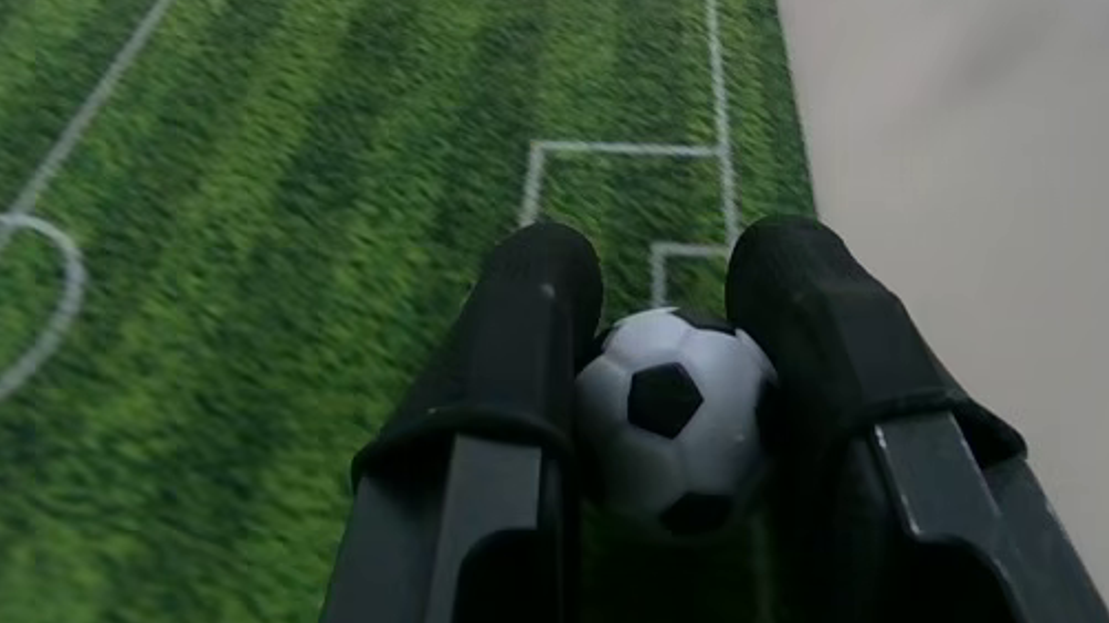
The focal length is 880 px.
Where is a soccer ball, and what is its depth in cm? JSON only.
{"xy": [670, 416], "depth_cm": 7.7}
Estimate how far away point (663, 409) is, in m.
0.08
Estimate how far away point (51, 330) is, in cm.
11.2
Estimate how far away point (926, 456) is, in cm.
6.2
